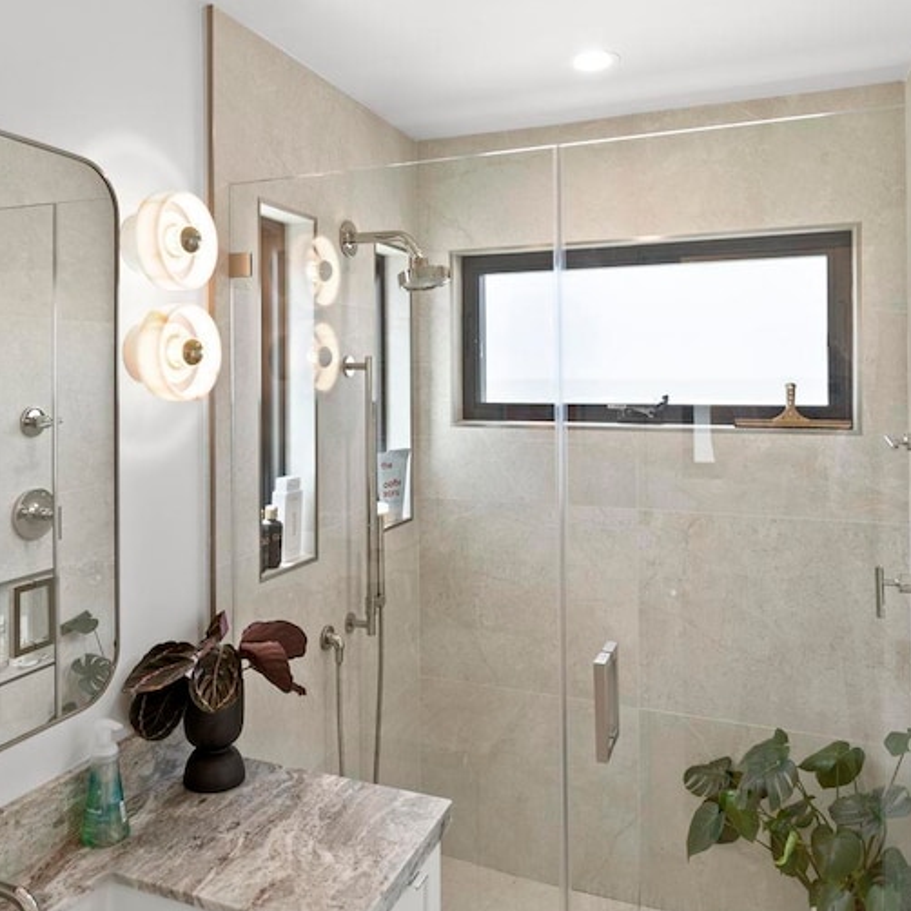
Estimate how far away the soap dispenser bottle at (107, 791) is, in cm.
152.4
